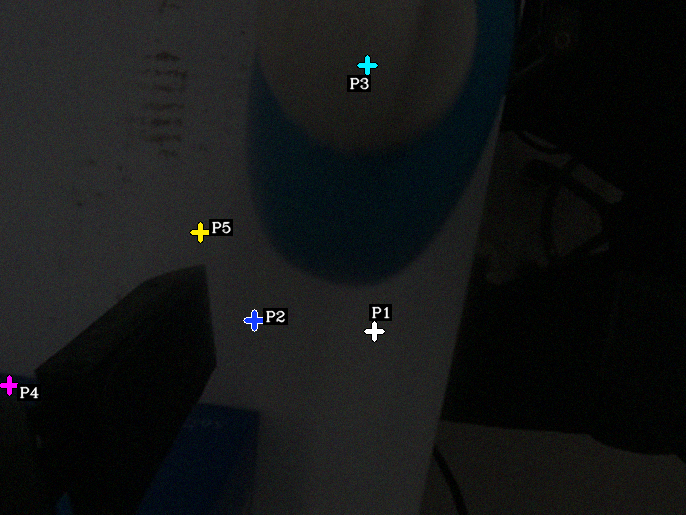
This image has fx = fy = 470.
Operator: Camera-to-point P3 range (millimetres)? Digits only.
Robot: 66
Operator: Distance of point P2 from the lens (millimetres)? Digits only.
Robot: 356
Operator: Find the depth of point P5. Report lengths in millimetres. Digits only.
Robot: 351
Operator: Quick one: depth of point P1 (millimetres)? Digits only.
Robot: 353
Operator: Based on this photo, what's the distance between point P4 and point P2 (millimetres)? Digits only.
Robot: 191
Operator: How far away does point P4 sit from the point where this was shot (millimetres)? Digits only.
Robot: 357
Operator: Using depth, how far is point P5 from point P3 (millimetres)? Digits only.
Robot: 305
